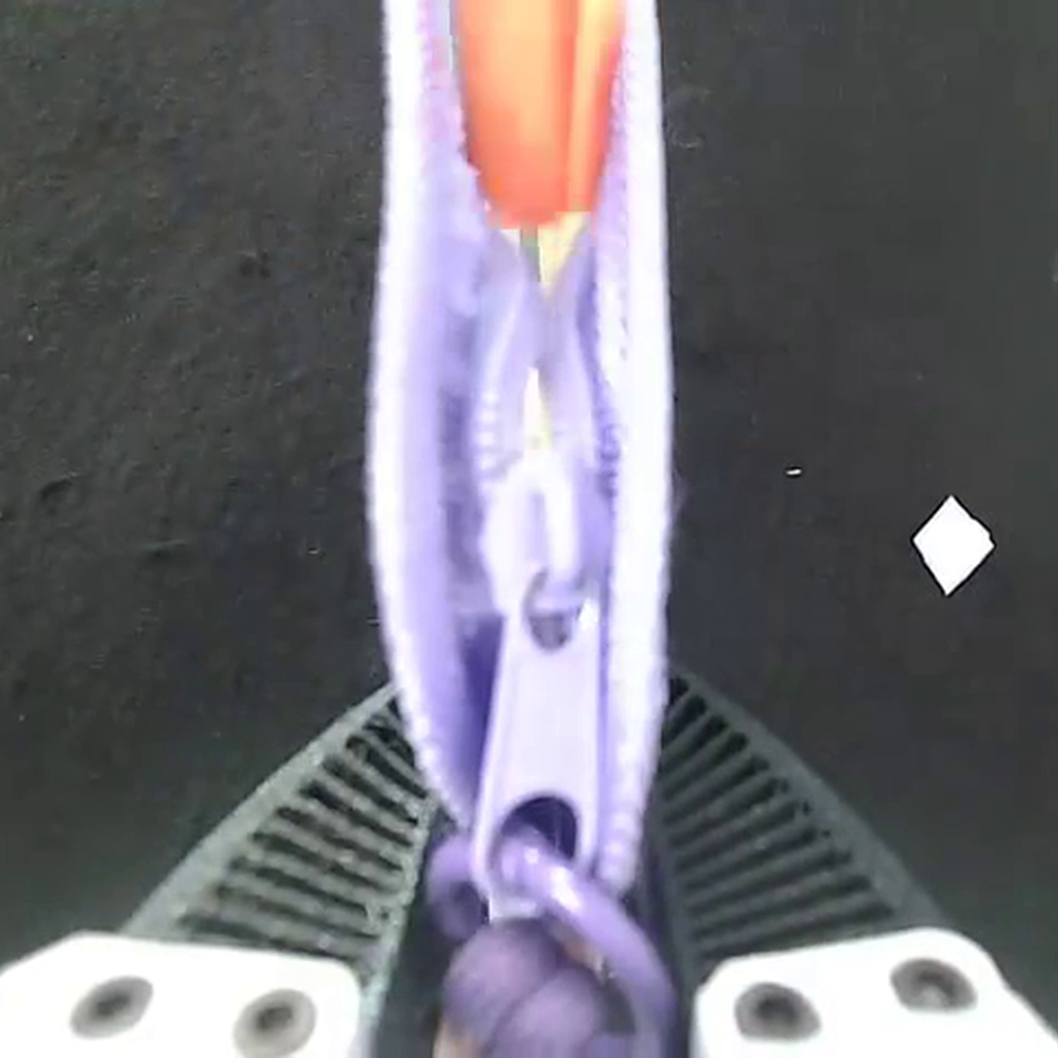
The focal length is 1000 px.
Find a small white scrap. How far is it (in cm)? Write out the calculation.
Position in the image: (951, 545)
Opposite edges: (925, 521), (975, 571)
Span in pixels = √((975 − 925)² + (571 − 521)²) = 71 px
Actual span ≈ 2.2 cm
Depth = focal length × actual span / span in pixels = 1000 × 2.2 / 71 = 31.0 cm
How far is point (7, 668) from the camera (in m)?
0.266
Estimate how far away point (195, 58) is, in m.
0.307
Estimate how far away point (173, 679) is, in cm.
27.2
